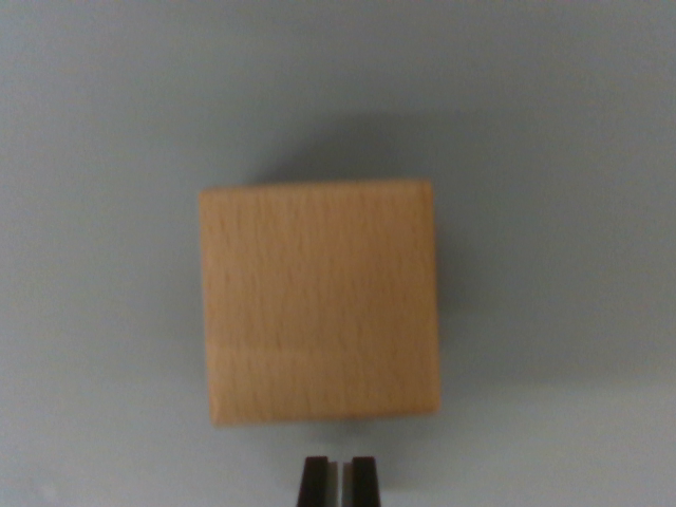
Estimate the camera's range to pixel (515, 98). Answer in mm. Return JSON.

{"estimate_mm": 165}

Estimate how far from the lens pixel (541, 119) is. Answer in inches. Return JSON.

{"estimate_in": 6.5}

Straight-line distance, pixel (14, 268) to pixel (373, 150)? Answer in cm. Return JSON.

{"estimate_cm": 9.3}

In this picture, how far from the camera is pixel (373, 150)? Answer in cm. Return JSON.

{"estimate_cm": 16.3}

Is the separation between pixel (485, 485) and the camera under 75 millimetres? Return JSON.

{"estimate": false}

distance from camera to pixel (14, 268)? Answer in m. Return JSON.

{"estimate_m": 0.159}

